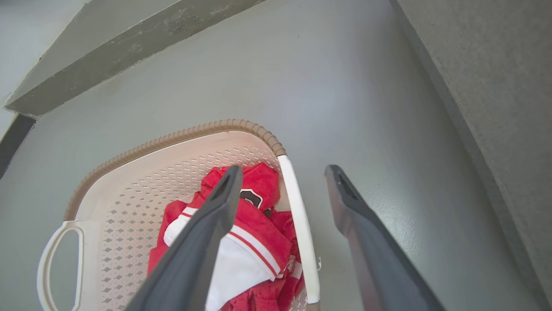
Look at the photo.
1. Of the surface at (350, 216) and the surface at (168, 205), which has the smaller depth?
The surface at (350, 216)
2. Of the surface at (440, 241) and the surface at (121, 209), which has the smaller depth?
The surface at (440, 241)
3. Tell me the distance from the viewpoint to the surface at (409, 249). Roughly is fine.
~9 in
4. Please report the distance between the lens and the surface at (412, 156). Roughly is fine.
~10 in
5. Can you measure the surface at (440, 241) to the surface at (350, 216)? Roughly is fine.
~9 in
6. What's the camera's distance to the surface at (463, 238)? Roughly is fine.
~9 in
